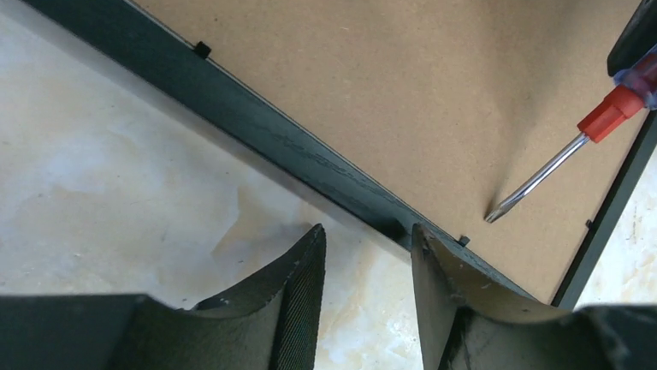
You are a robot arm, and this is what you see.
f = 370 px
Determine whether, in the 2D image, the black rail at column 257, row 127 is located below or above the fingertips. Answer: In the 2D image, the black rail at column 257, row 127 is above the fingertips.
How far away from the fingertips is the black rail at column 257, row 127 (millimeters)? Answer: Around 59 millimetres to the black rail at column 257, row 127.
